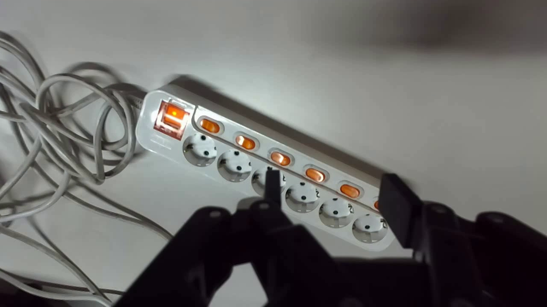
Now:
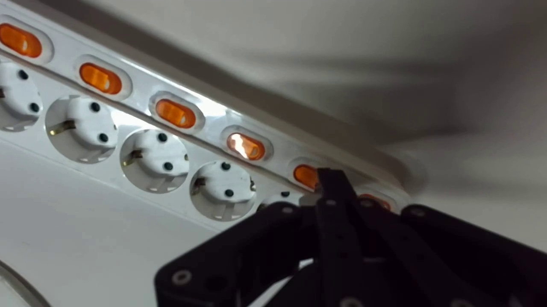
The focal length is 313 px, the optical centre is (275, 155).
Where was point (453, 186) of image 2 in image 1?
[437, 196]
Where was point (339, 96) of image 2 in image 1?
[365, 144]
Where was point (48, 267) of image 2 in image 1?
hidden
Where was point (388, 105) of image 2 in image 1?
[394, 149]
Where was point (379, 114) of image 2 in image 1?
[389, 154]
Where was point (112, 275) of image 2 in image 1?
hidden
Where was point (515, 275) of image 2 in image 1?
on the gripper
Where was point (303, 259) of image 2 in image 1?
on the gripper
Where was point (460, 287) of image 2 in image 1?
on the gripper
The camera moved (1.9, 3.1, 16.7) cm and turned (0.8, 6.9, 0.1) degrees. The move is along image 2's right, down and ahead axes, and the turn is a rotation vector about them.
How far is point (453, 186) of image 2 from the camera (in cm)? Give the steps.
Match in image 1: (437, 196)
Lens distortion: small
With the camera's turn undone = (437, 196) rotated by (-0.8, -6.9, -0.1) degrees = (392, 198)
Parallax in x = 392 - 453 = -61 px
Pixels from centre = 392 - 275 = 117 px
Depth = (focal length * move right - pixels from centre * move ahead) / parallax = (313 * 1.9 - 117 * 16.7) / (-61) = (594.7 - 1953.9) / (-61) = -1359.2 / (-61) = 22.3 cm
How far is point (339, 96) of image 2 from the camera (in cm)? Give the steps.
Match in image 1: (365, 144)
Lens distortion: small
With the camera's turn undone = (365, 144) rotated by (-0.8, -6.9, -0.1) degrees = (325, 148)
Parallax in y = 148 - 96 = 52 px
Pixels from centre = 148 - 155 = -7 px
Depth = (focal length * move down - pixels from centre * move ahead) / parallax = (313 * 3.1 - (-7) * 16.7) / 52 = (970.3 - (-116.9)) / 52 = 1087.2 / 52 = 20.9 cm
